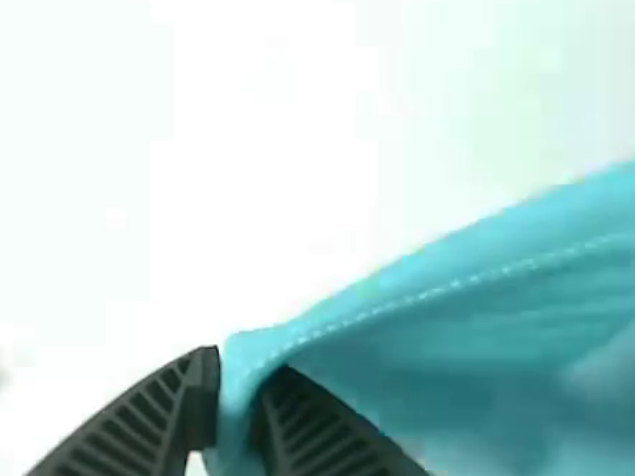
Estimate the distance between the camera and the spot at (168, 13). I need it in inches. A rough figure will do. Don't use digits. sixteen inches
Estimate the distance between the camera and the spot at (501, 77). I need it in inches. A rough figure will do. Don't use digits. eighteen inches
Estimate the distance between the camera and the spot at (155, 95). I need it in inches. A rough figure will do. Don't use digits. seventeen inches
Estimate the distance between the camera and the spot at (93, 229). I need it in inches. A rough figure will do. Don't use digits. eighteen inches
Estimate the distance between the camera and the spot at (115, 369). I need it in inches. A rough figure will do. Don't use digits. twenty-one inches
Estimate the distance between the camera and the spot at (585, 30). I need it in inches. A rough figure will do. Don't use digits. eighteen inches
